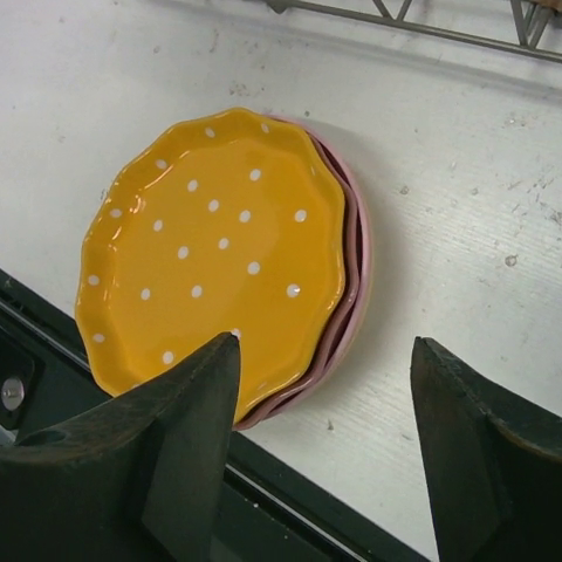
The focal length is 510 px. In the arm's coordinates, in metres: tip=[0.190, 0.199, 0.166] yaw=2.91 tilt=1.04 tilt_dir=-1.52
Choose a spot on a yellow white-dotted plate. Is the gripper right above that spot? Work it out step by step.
Yellow white-dotted plate: at (214, 246)
Going straight down, the gripper lands at: (451, 337)
Error right in the picture ≈ -0.136 m
Error up in the picture ≈ 0.056 m
Picture right, in the arm's axes = (cos(yaw), sin(yaw)) = (cos(2.91), sin(2.91)) = (-0.973, 0.230)
Picture up, in the arm's axes = (-sin(yaw), cos(yaw)) = (-0.230, -0.973)
Move = error right * picture right + error up * picture up = -0.136 * (-0.973, 0.230) + 0.056 * (-0.230, -0.973) = (0.119, -0.086) m
Target = tip + move = (0.190, 0.199) + (0.119, -0.086) = (0.309, 0.113) m
Distance to move = sqrt(0.119^2 + (-0.086)^2) = 0.147 m
Lined up (within 0.02 m)? 0.147 >= 0.02, so no
